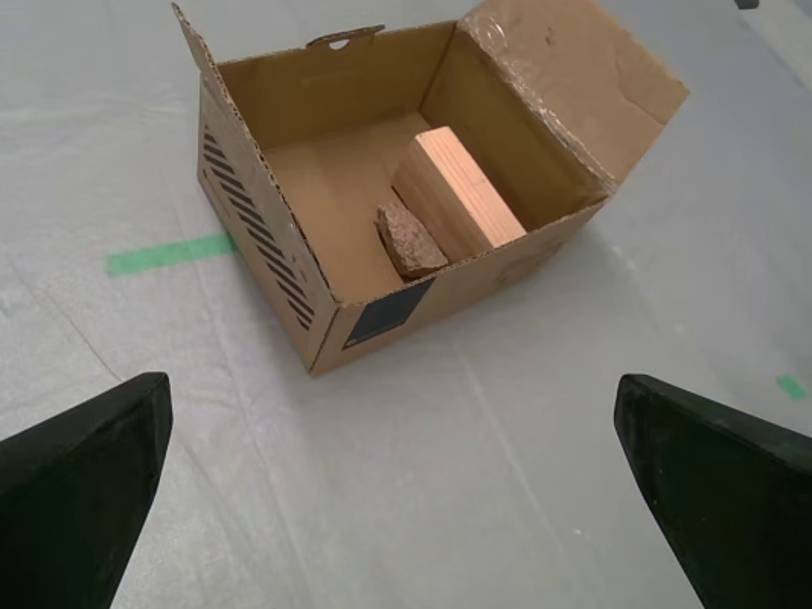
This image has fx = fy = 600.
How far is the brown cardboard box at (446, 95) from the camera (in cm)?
43.4
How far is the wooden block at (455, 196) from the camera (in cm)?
46.9
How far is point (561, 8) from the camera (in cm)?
44.1
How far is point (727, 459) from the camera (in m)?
0.080
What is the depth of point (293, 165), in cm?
50.3
